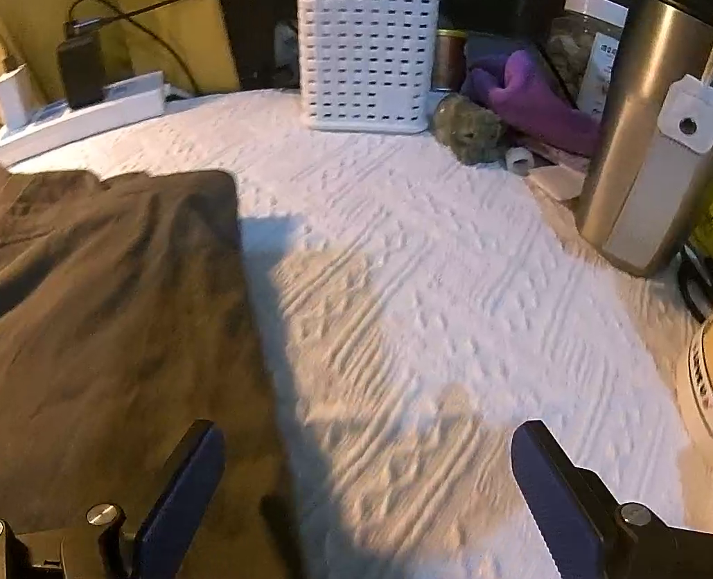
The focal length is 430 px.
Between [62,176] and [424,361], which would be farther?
[62,176]

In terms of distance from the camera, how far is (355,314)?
0.612ft

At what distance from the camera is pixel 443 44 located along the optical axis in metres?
0.34

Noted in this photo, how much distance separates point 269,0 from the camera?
0.975 feet

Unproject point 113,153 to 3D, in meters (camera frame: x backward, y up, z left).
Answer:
(-0.293, 0.112, 0.197)

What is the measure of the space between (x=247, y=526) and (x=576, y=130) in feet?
0.99

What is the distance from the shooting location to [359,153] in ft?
0.93

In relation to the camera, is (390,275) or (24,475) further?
(390,275)

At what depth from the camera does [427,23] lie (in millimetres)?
241

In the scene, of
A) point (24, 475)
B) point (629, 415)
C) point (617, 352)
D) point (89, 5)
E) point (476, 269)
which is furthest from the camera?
point (89, 5)

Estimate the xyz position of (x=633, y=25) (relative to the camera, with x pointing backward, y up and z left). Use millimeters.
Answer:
(-142, 129, -130)

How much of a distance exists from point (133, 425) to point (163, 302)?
5.7 cm

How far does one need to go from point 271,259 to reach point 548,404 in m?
0.14

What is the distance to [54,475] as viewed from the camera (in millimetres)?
114

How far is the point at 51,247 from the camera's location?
18.4 centimetres

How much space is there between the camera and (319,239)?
8.67 inches

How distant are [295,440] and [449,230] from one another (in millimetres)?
138

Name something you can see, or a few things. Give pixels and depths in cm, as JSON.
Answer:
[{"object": "white basket", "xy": [369, 55], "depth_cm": 26.1}, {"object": "shirt", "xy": [26, 311], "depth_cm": 16.3}, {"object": "steel tumbler", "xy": [671, 131], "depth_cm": 13.6}]
